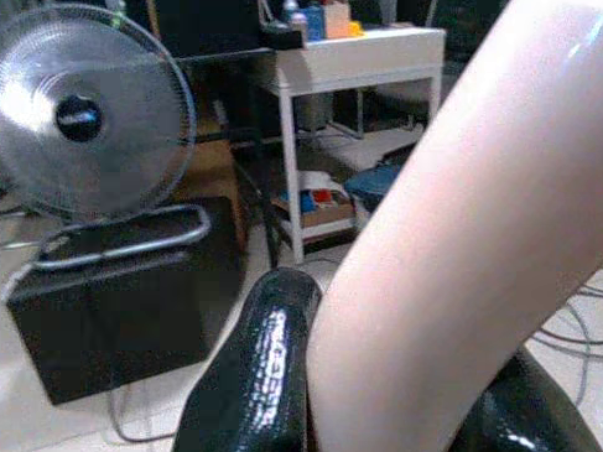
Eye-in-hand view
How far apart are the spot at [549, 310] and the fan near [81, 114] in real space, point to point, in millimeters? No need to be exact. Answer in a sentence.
The actual distance between the spot at [549, 310] and the fan near [81, 114] is close to 1059mm.
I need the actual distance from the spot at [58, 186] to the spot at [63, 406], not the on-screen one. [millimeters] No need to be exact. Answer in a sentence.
The spot at [58, 186] and the spot at [63, 406] sit about 473mm from each other.
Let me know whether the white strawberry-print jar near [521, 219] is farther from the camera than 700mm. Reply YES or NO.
This photo doesn't show any white strawberry-print jar.
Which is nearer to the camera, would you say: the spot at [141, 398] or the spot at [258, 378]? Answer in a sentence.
In this photo, of the spot at [141, 398] and the spot at [258, 378], the one closer to the camera is the spot at [258, 378].
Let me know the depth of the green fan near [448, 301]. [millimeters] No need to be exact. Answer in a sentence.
I can't answer that: there isn't a green fan in the photo.
